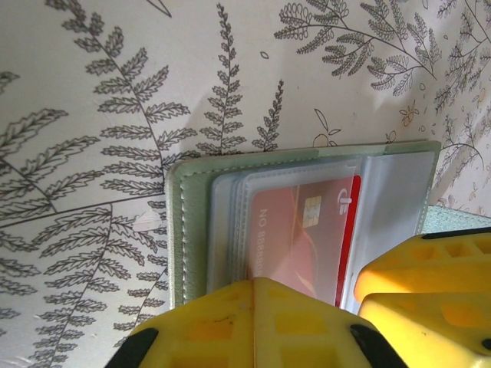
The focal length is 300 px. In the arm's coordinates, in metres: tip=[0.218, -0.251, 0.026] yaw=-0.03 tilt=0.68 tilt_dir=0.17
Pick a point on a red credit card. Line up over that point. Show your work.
Red credit card: at (297, 243)
Spot straight below the gripper: (230, 275)
Error right in the image ≈ 0.022 m
Error up in the image ≈ 0.009 m
Image right, in the arm's axes = (cos(yaw), sin(yaw)) = (cos(-0.03), sin(-0.03)) = (1.000, -0.030)
Image up, in the arm's axes = (-sin(yaw), cos(yaw)) = (0.030, 1.000)
Move = error right × image right + error up × image up = 0.022 × (1.000, -0.030) + 0.009 × (0.030, 1.000) = (0.022, 0.008) m
Target = tip + move = (0.218, -0.251) + (0.022, 0.008) = (0.240, -0.243) m
Length of the move = √(0.022² + 0.008²) = 0.023 m
Lined up before the move (within 0.02 m)? 0.023 ≥ 0.02, so no
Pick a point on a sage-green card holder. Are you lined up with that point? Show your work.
Sage-green card holder: at (391, 201)
Spot straight below the gripper: (230, 275)
Error right in the image ≈ 0.089 m
Error up in the image ≈ 0.007 m
Image right, in the arm's axes = (cos(yaw), sin(yaw)) = (cos(-0.03), sin(-0.03)) = (1.000, -0.030)
Image up, in the arm's axes = (-sin(yaw), cos(yaw)) = (0.030, 1.000)
Move = error right × image right + error up × image up = 0.089 × (1.000, -0.030) + 0.007 × (0.030, 1.000) = (0.089, 0.004) m
Target = tip + move = (0.218, -0.251) + (0.089, 0.004) = (0.307, -0.247) m
Length of the move = √(0.089² + 0.004²) = 0.089 m
Lined up (within 0.02 m)? 0.089 ≥ 0.02, so no
